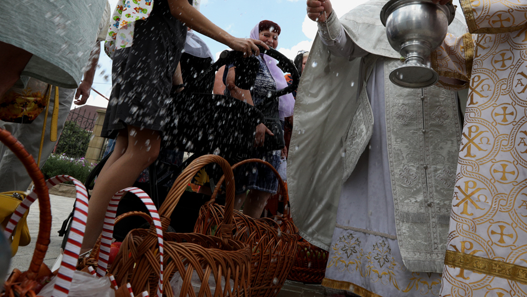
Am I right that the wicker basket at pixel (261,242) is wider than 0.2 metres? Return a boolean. True
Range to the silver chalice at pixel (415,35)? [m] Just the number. 1.50
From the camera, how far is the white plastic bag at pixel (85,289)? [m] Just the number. 0.84
